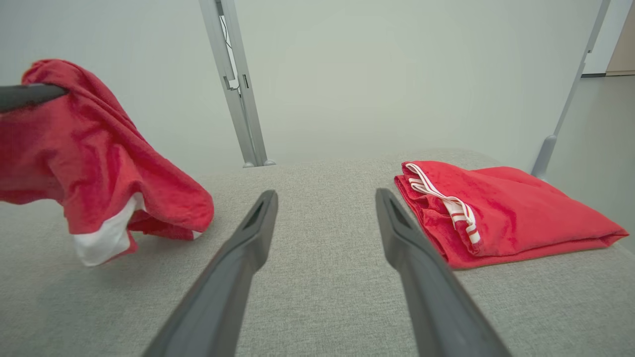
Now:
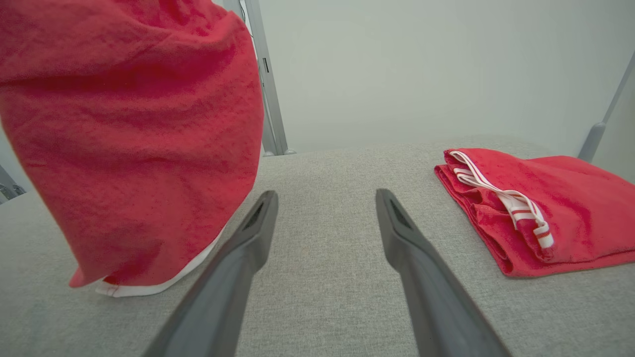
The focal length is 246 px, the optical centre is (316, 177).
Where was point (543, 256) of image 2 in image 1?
[473, 250]
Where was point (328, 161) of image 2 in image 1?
[302, 172]
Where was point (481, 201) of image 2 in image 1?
[428, 206]
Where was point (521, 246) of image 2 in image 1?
[458, 243]
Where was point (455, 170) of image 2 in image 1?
[410, 180]
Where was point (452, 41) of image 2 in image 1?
[416, 63]
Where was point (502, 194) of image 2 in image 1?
[445, 199]
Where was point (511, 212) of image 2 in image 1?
[451, 215]
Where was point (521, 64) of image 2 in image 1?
[478, 83]
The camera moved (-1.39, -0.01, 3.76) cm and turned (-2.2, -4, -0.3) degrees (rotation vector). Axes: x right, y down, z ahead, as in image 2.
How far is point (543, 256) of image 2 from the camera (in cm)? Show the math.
Match in image 1: (473, 250)
Lens distortion: too large to triangulate
Depth ≈ 19.2 cm
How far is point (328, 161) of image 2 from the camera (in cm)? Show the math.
Match in image 1: (302, 172)
Lens distortion: small
With the camera's turn undone = (302, 172) rotated by (2.2, 4, 0.3) degrees = (319, 163)
Parallax in x = 319 − 328 = -9 px, too small to triangulate
Depth ≈ 40.4 cm
